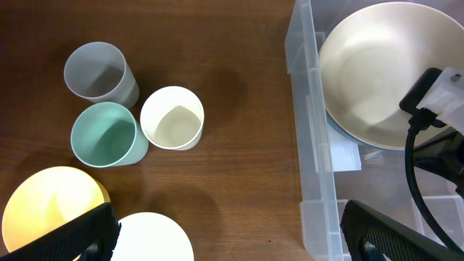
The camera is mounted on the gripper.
Give the straight-line distance between the yellow bowl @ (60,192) and the tool tip. I need it in millimetres. No need to be exact. Don't use digits.
Three hundred forty-one millimetres.
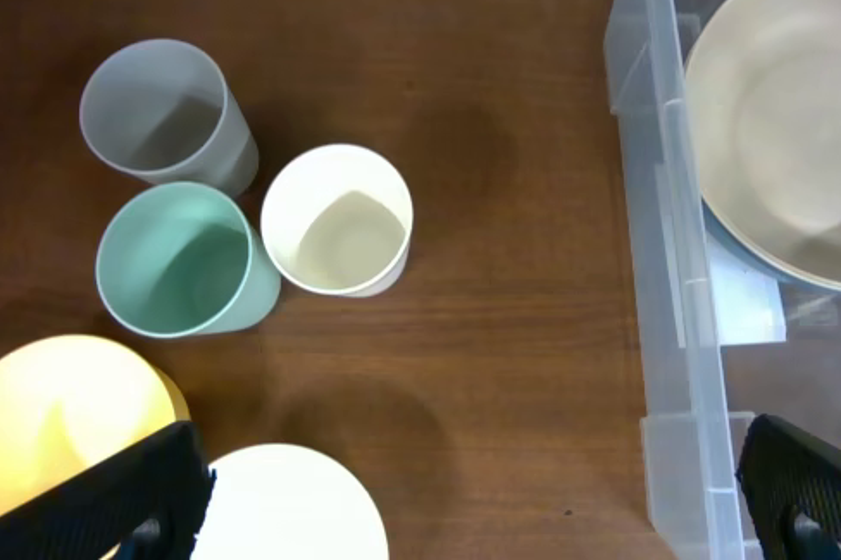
Give the straight-line distance between the yellow bowl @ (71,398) and the tool tip. I need it in millimetres. No need to be exact. Don't use digits.
Three hundred forty-one millimetres.
